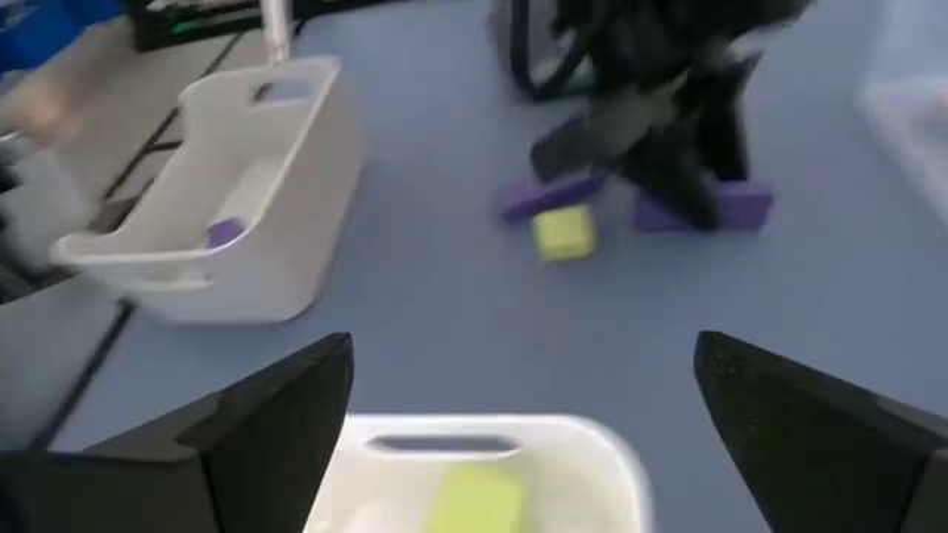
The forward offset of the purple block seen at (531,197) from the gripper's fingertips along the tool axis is 0.223 m.
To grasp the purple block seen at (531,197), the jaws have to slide right.
